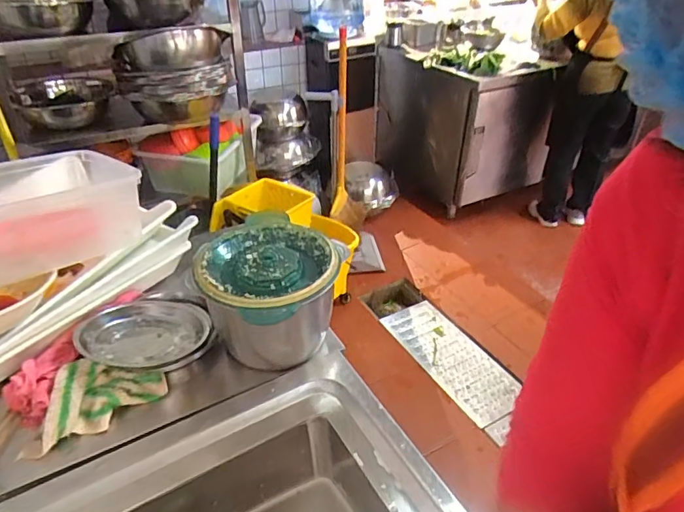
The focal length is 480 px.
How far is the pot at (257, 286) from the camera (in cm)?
67.1
